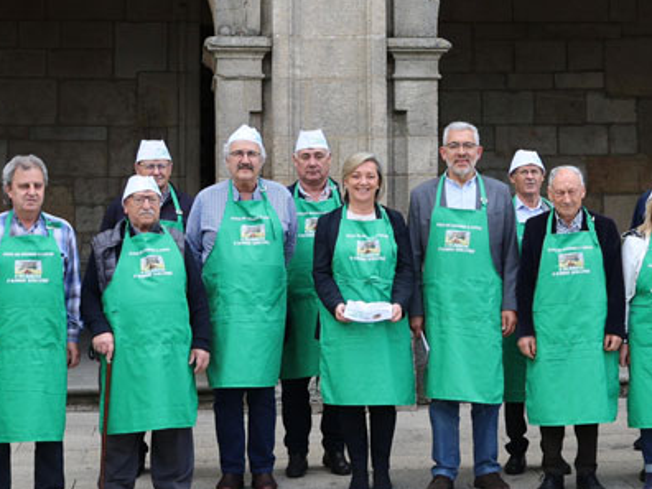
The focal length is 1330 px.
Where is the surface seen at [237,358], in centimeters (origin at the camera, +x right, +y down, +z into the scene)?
(-45, 59, 711)

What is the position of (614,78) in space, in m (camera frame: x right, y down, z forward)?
(3.06, -1.76, 13.86)

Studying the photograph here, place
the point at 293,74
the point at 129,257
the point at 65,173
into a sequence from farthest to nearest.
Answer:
1. the point at 65,173
2. the point at 293,74
3. the point at 129,257

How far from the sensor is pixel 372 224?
6.99 m

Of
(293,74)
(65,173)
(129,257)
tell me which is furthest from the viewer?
(65,173)

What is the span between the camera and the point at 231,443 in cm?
723

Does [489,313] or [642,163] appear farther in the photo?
[642,163]

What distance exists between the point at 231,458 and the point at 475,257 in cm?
167

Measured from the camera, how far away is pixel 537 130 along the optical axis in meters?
13.8

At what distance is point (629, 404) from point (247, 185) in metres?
2.37

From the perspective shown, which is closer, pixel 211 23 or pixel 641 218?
pixel 641 218

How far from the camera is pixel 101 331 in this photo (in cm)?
682

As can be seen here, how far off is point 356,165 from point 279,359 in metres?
1.12

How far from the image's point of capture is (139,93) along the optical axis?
13.7 m

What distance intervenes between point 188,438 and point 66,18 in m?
7.66

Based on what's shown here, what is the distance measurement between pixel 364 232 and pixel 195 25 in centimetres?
727

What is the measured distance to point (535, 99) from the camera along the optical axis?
13839mm

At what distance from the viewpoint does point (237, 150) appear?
287 inches

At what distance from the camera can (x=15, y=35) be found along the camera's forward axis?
13.7 meters

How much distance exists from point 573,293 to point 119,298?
2.30 metres

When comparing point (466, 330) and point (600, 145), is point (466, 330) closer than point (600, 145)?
Yes

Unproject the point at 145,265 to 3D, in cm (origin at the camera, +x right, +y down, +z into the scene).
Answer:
(-89, 10, 679)

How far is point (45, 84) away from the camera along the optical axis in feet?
44.9
